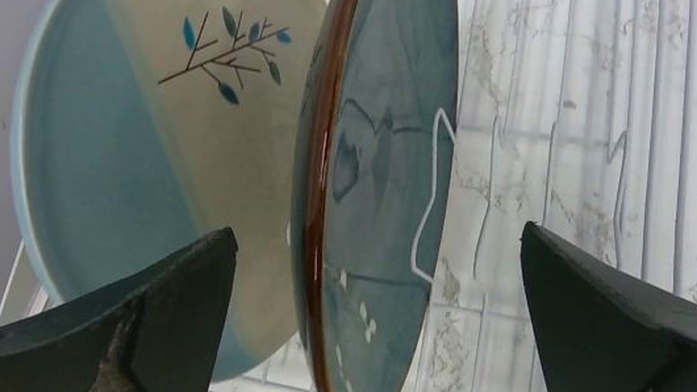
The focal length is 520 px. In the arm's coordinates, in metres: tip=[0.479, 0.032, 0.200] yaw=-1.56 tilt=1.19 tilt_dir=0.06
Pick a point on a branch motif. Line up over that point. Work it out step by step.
Branch motif: at (228, 61)
Spot straight below the gripper: (390, 261)
Offset right in the image ~ -0.073 m
Offset up in the image ~ 0.091 m
Image right, in the arm's axes = (cos(yaw), sin(yaw)) = (cos(-1.56), sin(-1.56)) = (0.011, -1.000)
Image up, in the arm's axes = (-sin(yaw), cos(yaw)) = (1.000, 0.011)
Move = offset right * image right + offset up * image up = -0.073 * (0.011, -1.000) + 0.091 * (1.000, 0.011) = (0.090, 0.074) m
Target = tip + move = (0.479, 0.032) + (0.090, 0.074) = (0.569, 0.106) m
Length of the move = sqrt(0.090**2 + 0.074**2) = 0.117 m
Lined up before moving (within 0.02 m)? 0.117 >= 0.02, so no
